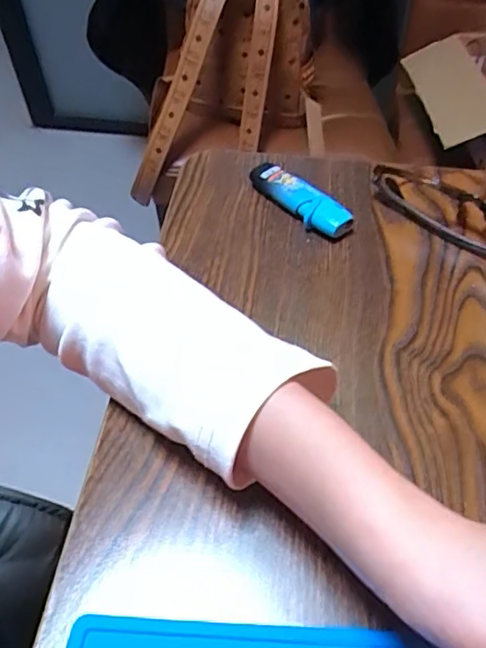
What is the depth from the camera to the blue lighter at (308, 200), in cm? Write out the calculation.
Opposite edges: (256, 166), (347, 233)
Real size parallel to the image plane ≈ 7.7 cm
Size in the image = √((347 − 256)² + (233 − 166)²) = 113 px
Focal length ≈ 570 px
Distance from the camera = focal length × real size ÷ size in the image = 570 × 7.7 ÷ 113 = 38.8 cm
